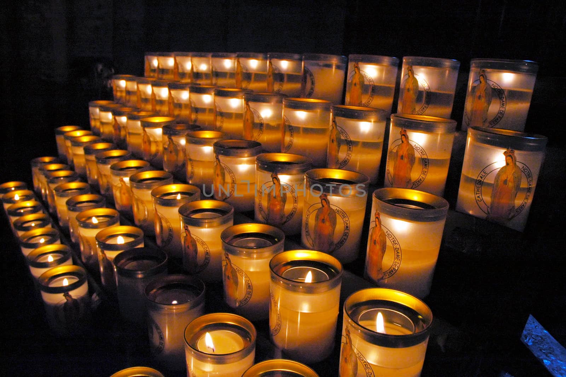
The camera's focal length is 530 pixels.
Calculate the distance from the lit candle seen at x=304, y=303 to the point at x=350, y=218. Give it in centimetres. A rough figure will do. Answer in JSON.
Answer: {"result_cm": 10}
distance the point at x=487, y=300 and the point at x=473, y=258
Give it in centimetres. A rough figure will do. Answer in JSON.
Answer: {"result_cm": 4}
The point at x=471, y=109 is how far from the camera in centimetres? A rough figure will do. Answer in JSON.
Answer: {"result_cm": 49}
